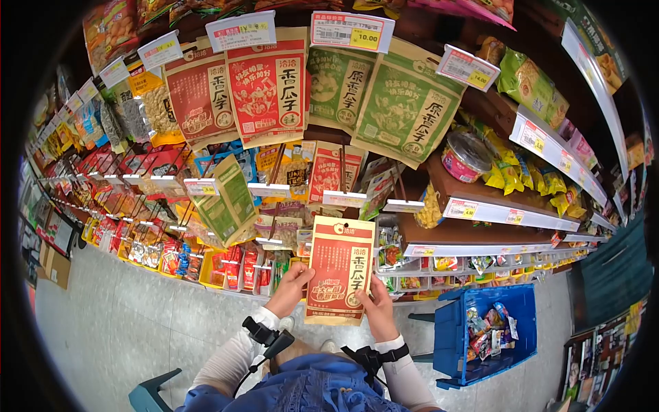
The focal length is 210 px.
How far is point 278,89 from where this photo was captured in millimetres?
294

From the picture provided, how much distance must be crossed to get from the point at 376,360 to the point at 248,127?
51.5cm

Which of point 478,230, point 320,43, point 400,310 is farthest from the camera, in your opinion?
point 400,310

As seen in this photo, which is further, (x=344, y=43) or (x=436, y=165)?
(x=436, y=165)

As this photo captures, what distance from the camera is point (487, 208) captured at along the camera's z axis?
1.202 feet

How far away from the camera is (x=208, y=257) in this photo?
1.092m

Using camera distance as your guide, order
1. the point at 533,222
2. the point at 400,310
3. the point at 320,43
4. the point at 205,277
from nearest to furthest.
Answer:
the point at 320,43 → the point at 533,222 → the point at 205,277 → the point at 400,310

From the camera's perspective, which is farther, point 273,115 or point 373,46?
point 273,115

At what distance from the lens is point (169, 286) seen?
1.091 metres

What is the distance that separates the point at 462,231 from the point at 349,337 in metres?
0.986

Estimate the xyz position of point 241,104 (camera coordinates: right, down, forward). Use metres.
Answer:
(-0.167, -0.184, 0.296)

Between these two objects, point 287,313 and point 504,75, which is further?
point 287,313

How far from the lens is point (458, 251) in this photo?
0.547 metres

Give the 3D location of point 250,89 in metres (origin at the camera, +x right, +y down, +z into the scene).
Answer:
(-0.143, -0.199, 0.275)

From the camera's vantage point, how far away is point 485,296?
0.916 m

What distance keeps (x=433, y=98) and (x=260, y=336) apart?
0.522 m

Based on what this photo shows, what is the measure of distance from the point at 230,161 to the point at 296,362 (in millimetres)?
495

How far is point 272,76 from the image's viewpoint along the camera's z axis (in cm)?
27.2

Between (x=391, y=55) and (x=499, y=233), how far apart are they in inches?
27.12

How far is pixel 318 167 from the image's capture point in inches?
22.26

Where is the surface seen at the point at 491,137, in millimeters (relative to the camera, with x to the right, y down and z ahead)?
(363, -179, 381)

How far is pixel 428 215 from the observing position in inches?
20.17

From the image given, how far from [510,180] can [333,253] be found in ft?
1.473
